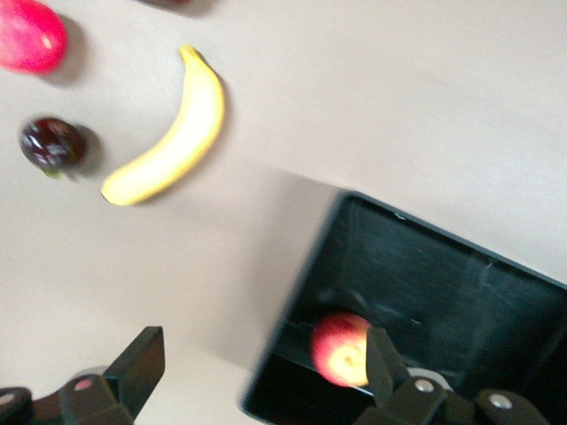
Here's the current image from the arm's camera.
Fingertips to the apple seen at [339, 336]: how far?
Roughly 20.8 centimeters.
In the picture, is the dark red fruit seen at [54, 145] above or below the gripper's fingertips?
In the picture, the dark red fruit seen at [54, 145] is above the gripper's fingertips.
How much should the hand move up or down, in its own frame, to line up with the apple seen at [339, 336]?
The TCP, moving up or down in gripper coordinates to center on the apple seen at [339, 336], needs to go 7.7 centimeters down.
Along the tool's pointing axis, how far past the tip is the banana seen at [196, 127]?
20.4 centimeters or so.
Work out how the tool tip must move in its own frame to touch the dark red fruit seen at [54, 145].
Should be 22.9 centimeters left, 11.8 centimeters up and 19.8 centimeters forward.
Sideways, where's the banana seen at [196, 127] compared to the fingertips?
Roughly 8.3 centimeters left.
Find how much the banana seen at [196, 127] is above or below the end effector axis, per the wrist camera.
13.7 centimeters up in the wrist view.
